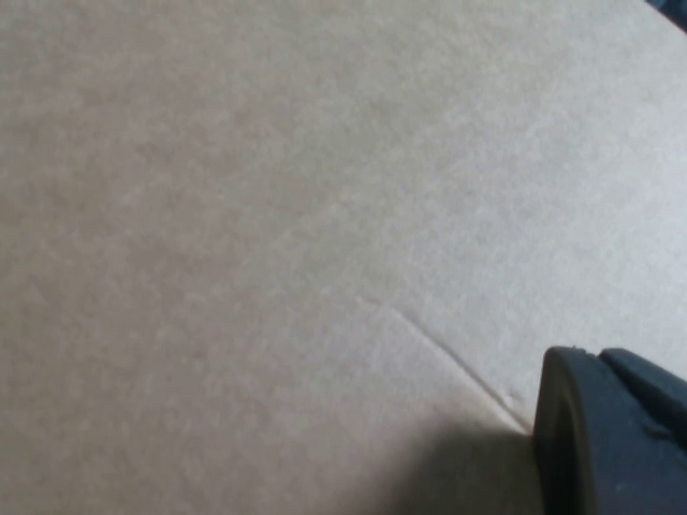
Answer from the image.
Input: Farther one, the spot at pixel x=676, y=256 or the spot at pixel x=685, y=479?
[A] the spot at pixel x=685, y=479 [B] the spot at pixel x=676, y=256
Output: B
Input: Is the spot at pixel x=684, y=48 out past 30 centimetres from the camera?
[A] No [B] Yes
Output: A
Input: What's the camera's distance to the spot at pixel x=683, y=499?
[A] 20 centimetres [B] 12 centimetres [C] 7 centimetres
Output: C
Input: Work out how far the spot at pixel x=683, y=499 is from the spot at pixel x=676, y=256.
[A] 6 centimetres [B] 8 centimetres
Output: B
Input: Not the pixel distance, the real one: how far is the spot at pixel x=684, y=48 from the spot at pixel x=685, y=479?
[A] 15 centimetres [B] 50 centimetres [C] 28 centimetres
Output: A
